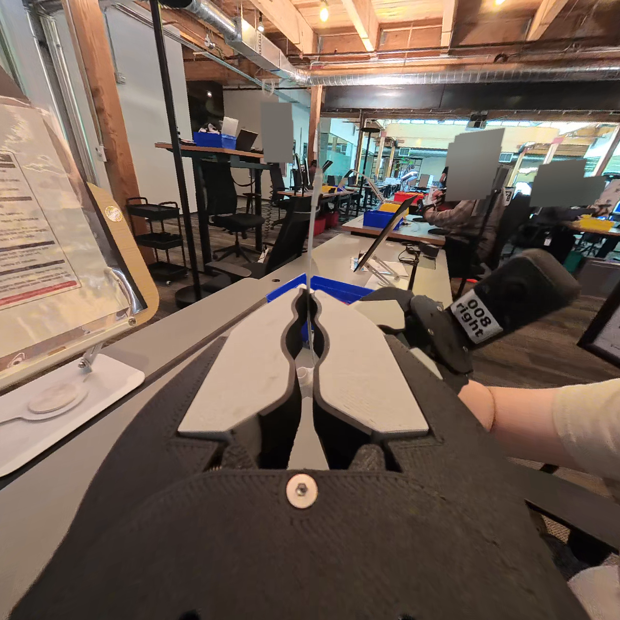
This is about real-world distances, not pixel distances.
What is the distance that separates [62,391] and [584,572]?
831 millimetres

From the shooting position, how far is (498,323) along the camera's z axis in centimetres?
20.0

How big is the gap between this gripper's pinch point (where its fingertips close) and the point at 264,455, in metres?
0.337

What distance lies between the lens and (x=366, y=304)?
0.624ft

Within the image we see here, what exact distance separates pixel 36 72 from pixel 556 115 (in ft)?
26.212

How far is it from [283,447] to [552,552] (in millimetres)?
464

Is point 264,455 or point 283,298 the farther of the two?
point 264,455

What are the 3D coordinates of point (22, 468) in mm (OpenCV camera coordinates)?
(-384, 212, 348)

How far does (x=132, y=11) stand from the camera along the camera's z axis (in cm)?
377.3

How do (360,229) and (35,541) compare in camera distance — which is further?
(360,229)

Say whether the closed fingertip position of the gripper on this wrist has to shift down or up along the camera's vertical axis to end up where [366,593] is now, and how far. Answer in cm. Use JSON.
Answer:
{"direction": "down", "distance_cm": 5.0}

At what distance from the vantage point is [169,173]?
16.382 ft

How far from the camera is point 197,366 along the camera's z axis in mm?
81

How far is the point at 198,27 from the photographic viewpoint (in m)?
4.239

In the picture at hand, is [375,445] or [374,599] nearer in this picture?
[374,599]

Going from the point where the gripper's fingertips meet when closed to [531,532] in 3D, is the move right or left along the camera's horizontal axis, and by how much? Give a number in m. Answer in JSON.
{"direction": "right", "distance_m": 0.042}

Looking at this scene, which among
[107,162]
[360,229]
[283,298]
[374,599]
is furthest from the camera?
[107,162]

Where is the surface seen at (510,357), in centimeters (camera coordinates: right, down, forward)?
(146.1, 35.0, 189.7)

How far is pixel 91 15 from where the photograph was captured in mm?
2002

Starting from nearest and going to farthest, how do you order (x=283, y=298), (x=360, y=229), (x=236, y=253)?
(x=283, y=298)
(x=360, y=229)
(x=236, y=253)

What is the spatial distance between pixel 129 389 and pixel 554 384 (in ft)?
7.494

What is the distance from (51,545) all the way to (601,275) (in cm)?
482.6

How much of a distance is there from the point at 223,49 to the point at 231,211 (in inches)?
147.37

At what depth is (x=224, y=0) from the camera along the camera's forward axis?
392.0 centimetres

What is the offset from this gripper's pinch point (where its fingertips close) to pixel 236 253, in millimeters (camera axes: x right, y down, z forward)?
(-953, -720, 3218)

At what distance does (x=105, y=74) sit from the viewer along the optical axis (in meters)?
2.166

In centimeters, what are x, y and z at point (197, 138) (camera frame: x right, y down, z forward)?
(-94.7, -144.2, 218.2)
